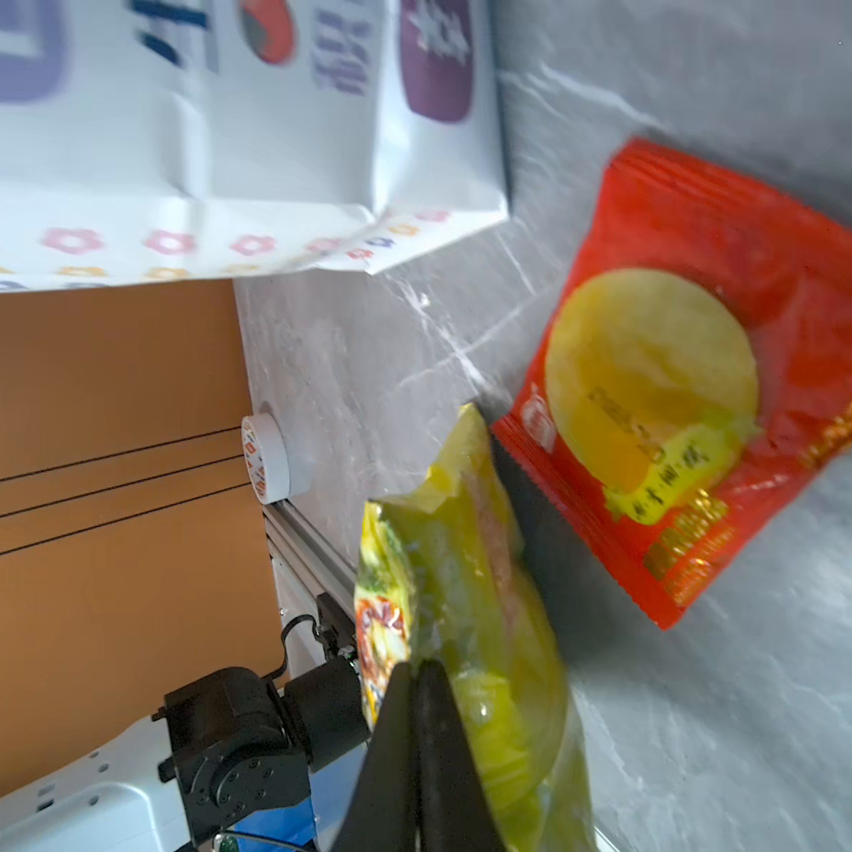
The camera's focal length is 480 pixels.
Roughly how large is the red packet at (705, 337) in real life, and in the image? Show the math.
Real size ≈ 10.6 cm
Edge pixels: (535, 480), (841, 225)
Size in the image = √((841 − 535)² + (480 − 225)²) = 398 px
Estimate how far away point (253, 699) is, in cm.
33.5
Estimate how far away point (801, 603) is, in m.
0.119
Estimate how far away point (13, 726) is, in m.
0.534
